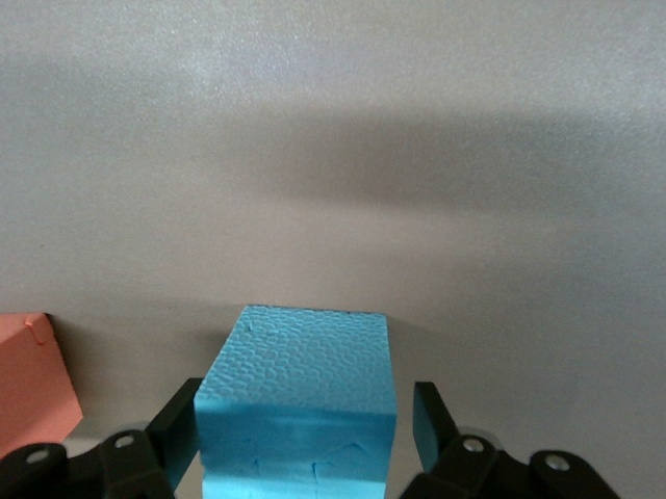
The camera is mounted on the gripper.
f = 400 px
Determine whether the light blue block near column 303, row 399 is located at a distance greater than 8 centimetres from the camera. Yep
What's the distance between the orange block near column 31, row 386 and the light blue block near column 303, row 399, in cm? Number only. 12.5
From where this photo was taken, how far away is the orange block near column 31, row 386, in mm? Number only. 165
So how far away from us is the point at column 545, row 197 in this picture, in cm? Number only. 14.8
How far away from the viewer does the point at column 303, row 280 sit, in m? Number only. 0.164
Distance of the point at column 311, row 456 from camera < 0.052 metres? Nope
